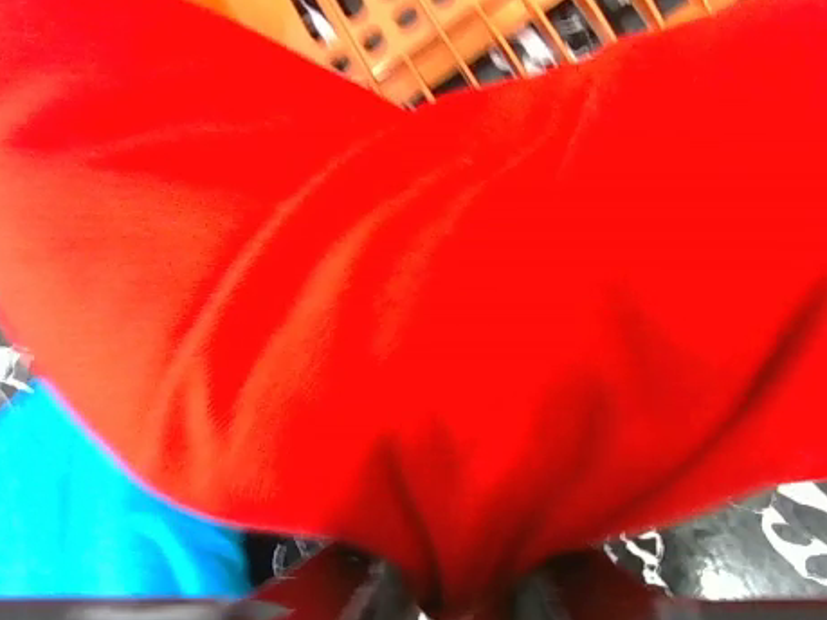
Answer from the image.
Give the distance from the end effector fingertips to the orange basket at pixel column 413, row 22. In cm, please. Approx. 20.1 cm.
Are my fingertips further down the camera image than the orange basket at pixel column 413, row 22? Yes.
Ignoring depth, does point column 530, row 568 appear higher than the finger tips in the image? No.
